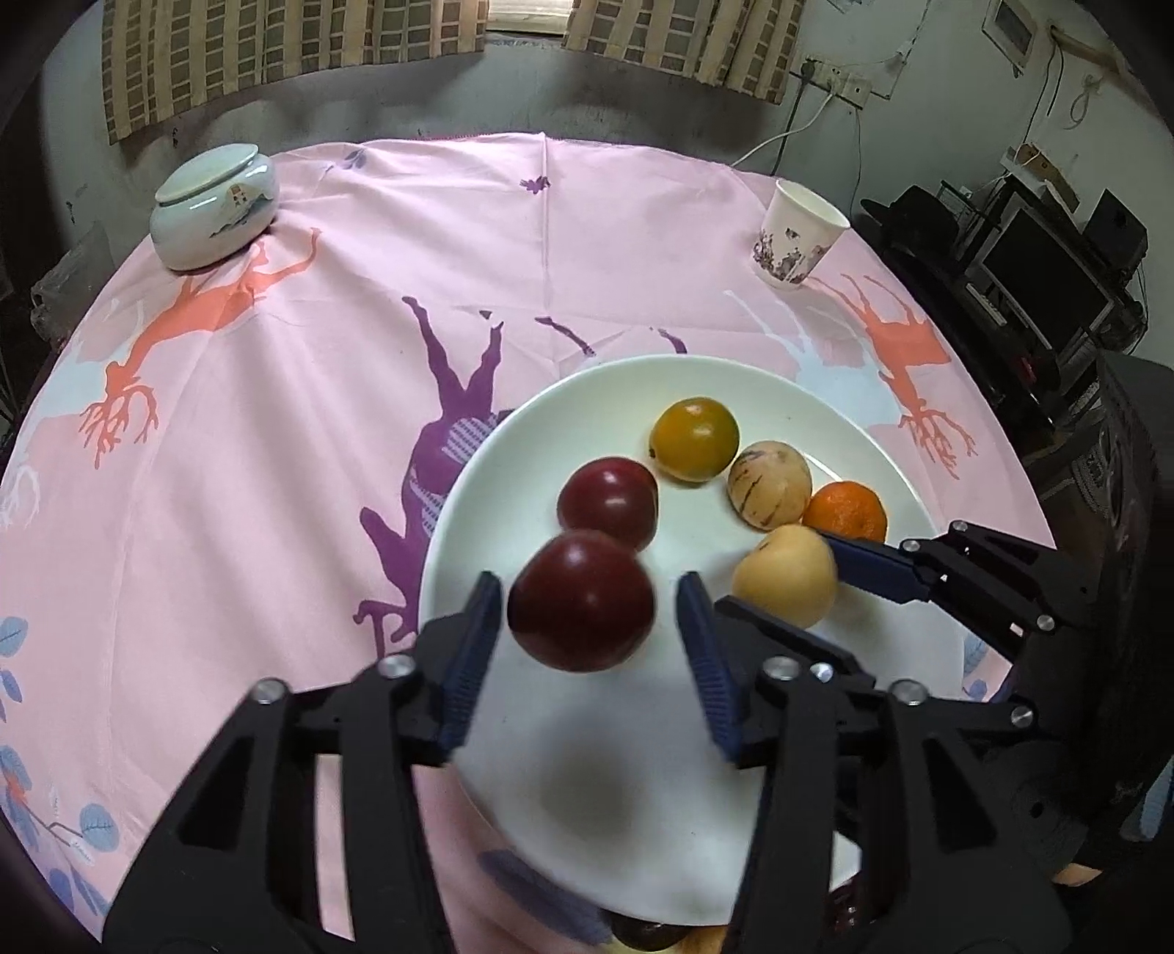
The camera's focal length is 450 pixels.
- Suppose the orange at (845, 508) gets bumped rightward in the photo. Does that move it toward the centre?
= no
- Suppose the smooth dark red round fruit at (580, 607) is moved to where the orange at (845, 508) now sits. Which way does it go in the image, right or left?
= right
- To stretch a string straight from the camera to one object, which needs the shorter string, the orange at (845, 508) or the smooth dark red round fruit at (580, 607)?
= the smooth dark red round fruit
